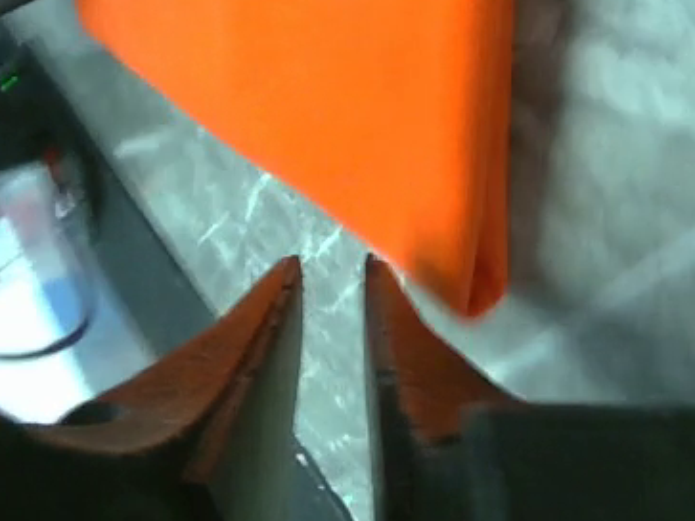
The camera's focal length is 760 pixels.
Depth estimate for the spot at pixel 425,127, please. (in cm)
Around 13.7 cm.
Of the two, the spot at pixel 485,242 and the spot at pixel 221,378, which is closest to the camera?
I'd say the spot at pixel 221,378.
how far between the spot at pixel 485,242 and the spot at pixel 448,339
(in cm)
About 4.2 cm.
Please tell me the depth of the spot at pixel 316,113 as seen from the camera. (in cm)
I'd say 17.3 cm.
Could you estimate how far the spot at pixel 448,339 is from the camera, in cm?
Looks like 17.7 cm.
